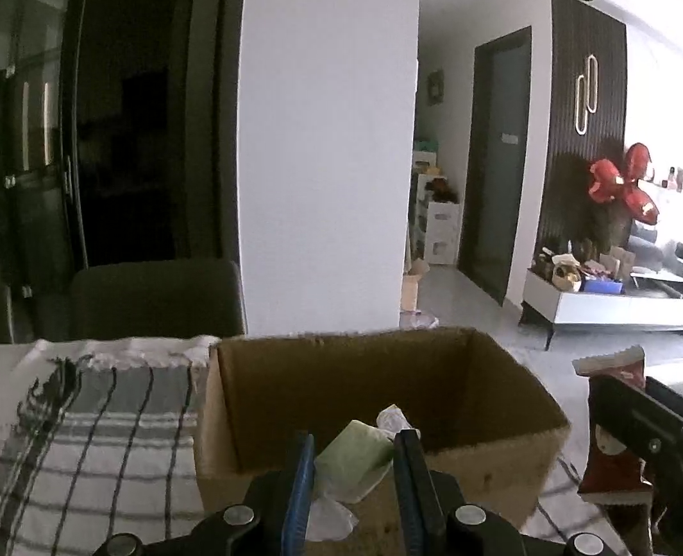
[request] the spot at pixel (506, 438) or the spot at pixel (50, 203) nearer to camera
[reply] spot at pixel (506, 438)
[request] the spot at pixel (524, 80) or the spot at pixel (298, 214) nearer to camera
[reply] spot at pixel (298, 214)
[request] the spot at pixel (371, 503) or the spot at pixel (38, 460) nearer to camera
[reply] spot at pixel (371, 503)
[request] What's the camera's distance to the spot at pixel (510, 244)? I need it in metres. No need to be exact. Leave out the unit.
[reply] 2.7
